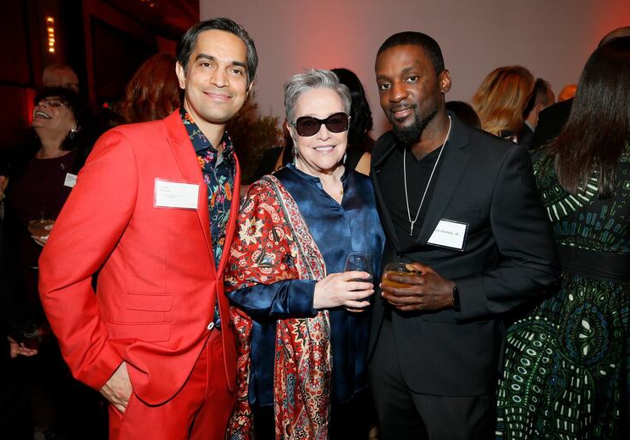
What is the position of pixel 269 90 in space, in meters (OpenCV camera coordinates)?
(-0.57, -1.62, 5.70)

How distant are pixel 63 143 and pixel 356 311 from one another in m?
2.37

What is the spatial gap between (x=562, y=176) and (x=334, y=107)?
0.93m

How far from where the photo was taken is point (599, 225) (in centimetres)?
170

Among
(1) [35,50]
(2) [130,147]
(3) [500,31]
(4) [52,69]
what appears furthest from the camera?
(1) [35,50]

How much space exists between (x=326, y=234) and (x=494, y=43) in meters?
5.02

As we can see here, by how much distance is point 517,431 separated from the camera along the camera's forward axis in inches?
68.6

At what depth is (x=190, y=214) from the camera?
1.52 m

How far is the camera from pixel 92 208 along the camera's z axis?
1.37m

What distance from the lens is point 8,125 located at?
23.8 feet

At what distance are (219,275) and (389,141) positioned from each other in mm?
970

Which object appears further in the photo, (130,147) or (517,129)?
(517,129)

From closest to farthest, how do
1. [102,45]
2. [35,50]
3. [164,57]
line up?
[164,57] < [35,50] < [102,45]

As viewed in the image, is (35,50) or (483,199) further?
(35,50)

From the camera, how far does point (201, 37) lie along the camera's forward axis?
65.1 inches

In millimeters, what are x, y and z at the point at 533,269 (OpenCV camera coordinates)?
(769, 173, 1591)

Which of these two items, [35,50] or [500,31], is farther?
[35,50]

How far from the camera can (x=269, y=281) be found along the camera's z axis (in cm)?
173

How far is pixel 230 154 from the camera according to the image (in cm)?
180

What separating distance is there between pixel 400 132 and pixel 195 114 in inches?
31.7

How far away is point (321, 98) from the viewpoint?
1.85 meters

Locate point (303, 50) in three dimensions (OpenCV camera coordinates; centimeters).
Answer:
(-14, -213, 571)

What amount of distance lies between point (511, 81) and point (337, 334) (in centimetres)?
283
